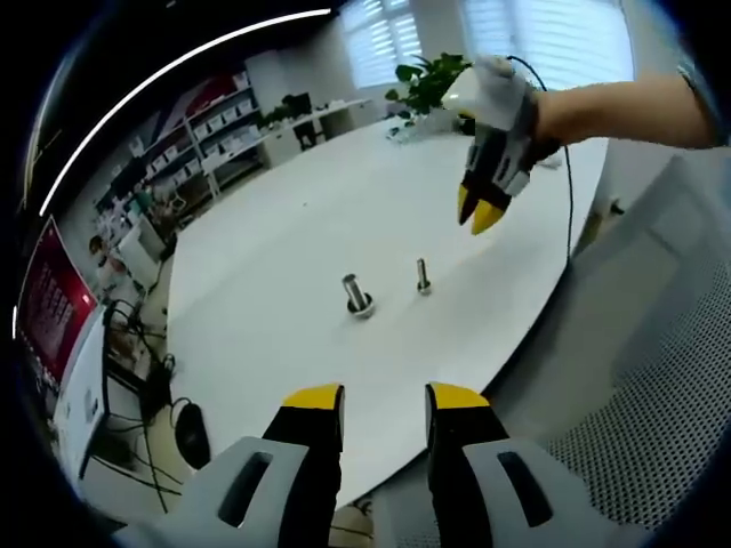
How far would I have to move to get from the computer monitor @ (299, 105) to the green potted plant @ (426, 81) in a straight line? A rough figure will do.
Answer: approximately 3248 millimetres
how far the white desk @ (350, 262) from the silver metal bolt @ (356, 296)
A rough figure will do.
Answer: approximately 125 millimetres
